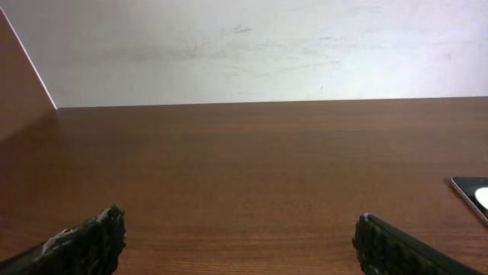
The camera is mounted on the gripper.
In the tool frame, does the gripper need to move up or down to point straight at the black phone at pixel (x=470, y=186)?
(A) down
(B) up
(A) down
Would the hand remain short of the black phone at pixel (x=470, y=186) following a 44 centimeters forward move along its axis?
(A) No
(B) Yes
(A) No
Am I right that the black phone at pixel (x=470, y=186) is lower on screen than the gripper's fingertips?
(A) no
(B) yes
(A) no
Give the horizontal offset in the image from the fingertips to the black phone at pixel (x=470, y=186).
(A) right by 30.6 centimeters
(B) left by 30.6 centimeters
(A) right by 30.6 centimeters
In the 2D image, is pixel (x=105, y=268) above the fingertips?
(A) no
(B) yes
(A) no
